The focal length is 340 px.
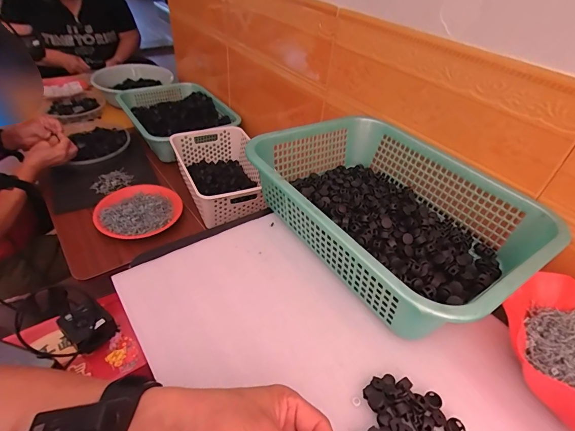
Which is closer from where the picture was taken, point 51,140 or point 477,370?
point 477,370

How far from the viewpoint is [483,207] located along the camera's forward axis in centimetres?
52.2

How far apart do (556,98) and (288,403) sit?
477 millimetres

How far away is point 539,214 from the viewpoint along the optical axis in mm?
459

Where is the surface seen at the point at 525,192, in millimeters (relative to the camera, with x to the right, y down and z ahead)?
(344, -33, 490)

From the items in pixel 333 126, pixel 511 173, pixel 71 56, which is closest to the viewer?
pixel 511 173

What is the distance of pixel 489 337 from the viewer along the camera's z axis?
382 millimetres

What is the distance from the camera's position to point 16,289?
0.892 meters

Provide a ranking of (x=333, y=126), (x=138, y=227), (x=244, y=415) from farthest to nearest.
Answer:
(x=138, y=227)
(x=333, y=126)
(x=244, y=415)

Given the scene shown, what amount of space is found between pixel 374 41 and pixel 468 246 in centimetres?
39.4

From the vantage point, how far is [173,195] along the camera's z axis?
87.9cm

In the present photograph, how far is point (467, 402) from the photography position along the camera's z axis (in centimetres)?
34.1

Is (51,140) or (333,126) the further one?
(51,140)

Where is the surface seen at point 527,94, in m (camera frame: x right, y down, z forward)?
(0.319, -0.162, 0.450)

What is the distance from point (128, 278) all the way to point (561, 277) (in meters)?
0.558

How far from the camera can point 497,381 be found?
35.6 cm

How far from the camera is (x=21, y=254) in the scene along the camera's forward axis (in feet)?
2.692

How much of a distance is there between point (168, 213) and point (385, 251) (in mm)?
577

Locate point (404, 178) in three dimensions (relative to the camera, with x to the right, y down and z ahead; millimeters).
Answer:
(216, -69, 622)

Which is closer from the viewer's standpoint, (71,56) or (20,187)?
(20,187)

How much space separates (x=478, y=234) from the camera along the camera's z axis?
531 millimetres

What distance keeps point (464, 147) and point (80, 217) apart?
83.2 centimetres

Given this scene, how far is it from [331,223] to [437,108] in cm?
31.8
